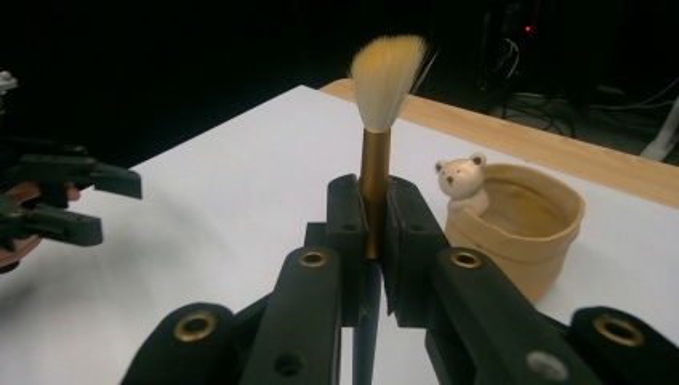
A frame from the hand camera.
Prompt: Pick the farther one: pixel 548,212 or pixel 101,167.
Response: Pixel 101,167

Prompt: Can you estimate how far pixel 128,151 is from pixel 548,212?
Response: 1.091 m

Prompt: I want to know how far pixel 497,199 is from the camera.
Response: 0.263 m

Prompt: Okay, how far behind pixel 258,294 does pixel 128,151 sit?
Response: 0.724 m

